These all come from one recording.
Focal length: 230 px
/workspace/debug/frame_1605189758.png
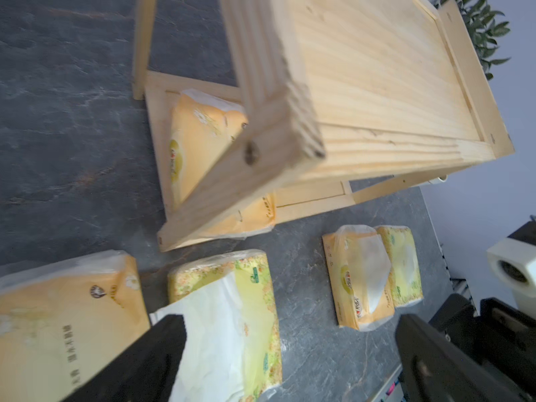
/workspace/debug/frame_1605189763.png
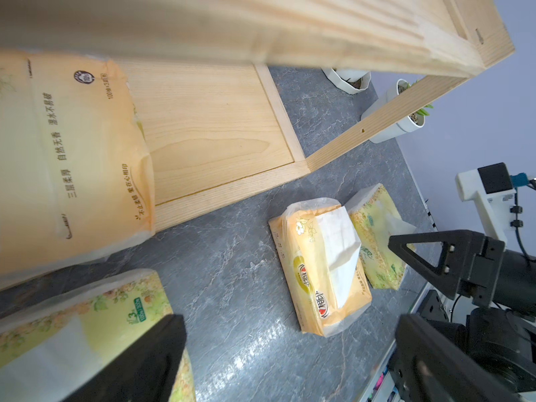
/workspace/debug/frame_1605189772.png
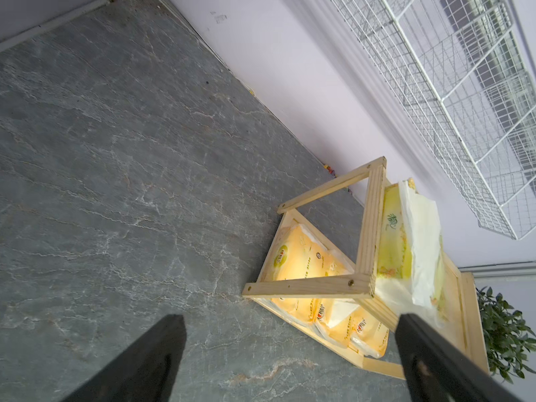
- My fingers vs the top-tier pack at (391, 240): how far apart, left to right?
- 0.103 meters to the right
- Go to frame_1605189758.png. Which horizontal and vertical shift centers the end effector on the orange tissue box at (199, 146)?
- 0.083 meters to the left / 0.032 meters up
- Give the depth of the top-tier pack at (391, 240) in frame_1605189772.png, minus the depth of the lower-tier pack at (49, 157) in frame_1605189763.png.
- 0.087 meters
